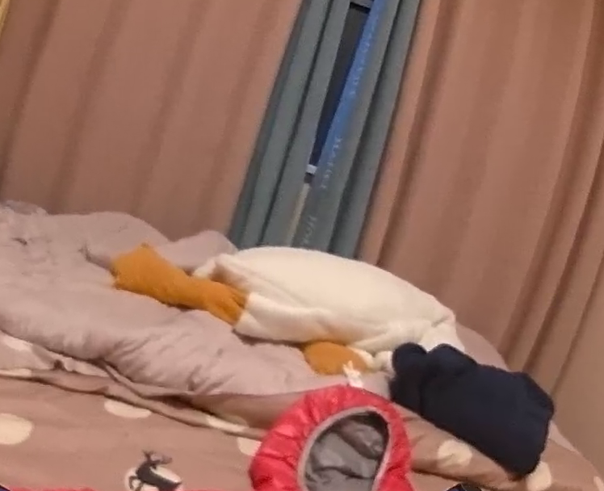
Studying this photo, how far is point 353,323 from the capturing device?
88.2cm

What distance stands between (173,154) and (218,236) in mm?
401

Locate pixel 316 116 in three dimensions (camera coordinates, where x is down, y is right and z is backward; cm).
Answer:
(-37.8, 5.0, -143.4)

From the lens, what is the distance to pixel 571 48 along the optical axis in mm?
1429

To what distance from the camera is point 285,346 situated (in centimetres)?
87.4

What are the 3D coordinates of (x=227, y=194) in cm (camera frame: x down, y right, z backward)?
(-15.4, -21.6, -146.4)

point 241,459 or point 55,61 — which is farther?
point 55,61

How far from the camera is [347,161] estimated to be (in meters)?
1.441

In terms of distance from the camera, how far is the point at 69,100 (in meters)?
1.410

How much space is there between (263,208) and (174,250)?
466mm

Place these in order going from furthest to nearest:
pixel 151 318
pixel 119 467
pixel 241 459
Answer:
1. pixel 151 318
2. pixel 241 459
3. pixel 119 467

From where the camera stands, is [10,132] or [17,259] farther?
[10,132]

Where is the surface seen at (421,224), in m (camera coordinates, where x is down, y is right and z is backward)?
(-0.072, 0.359, -1.475)

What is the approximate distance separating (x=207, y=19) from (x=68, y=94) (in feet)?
1.594

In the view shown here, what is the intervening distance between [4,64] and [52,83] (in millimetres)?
206

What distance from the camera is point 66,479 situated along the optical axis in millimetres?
429

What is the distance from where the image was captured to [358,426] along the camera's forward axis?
62.6 centimetres

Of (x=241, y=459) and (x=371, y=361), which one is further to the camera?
(x=371, y=361)

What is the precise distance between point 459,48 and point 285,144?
631 mm

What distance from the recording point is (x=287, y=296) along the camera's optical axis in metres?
0.875

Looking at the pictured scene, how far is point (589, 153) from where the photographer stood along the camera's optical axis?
4.816 feet

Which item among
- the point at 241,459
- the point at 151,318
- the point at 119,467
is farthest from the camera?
the point at 151,318

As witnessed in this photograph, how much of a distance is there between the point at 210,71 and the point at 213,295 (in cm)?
84.6
